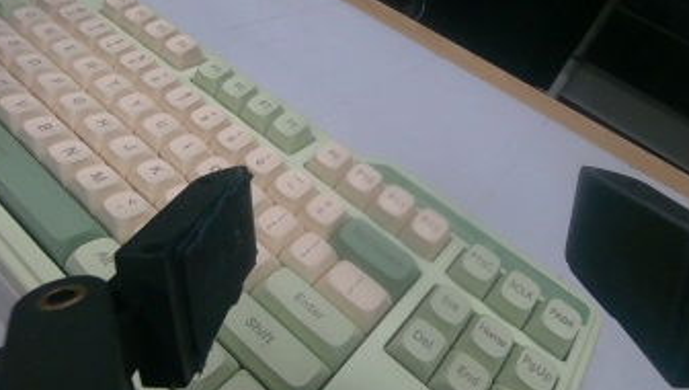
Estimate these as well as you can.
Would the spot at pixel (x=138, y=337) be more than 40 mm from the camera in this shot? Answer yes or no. yes
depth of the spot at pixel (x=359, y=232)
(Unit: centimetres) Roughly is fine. 19 cm
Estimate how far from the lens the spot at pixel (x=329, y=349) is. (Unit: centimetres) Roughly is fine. 15 cm
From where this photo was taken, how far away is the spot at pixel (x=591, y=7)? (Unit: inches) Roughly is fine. 53 in
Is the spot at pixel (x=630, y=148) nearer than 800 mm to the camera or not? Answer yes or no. yes
